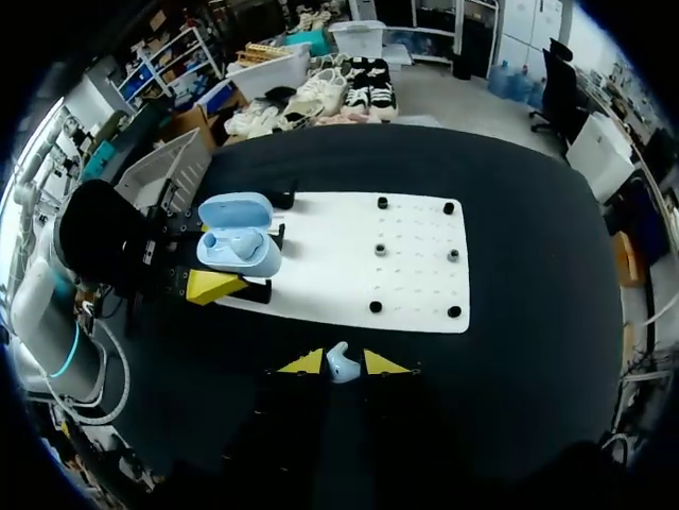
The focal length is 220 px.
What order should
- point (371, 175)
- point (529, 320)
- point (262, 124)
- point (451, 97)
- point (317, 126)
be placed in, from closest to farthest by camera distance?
point (529, 320) < point (371, 175) < point (317, 126) < point (262, 124) < point (451, 97)

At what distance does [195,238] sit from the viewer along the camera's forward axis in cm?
13.3

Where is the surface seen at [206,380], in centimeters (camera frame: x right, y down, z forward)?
(-17.7, 14.6, 22.0)

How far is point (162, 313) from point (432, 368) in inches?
15.01

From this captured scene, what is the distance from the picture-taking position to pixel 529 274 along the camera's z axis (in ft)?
0.686

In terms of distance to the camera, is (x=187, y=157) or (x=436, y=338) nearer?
(x=436, y=338)

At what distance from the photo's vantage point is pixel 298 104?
606mm

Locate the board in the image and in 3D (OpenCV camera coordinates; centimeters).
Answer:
(404, 270), at (6.3, 0.4, 22.7)

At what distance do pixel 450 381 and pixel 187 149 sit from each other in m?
0.517

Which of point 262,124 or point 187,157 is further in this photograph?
point 262,124

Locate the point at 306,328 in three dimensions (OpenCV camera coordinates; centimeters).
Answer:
(-4.0, 6.5, 22.8)

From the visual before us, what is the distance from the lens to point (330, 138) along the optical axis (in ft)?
1.072

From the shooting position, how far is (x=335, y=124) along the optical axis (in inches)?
13.39

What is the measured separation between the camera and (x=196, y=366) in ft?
0.748

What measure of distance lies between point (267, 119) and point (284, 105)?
93 millimetres

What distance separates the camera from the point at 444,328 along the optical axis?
20.3cm

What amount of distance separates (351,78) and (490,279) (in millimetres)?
1015

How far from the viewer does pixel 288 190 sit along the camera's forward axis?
0.973ft

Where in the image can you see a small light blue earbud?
[337, 367]
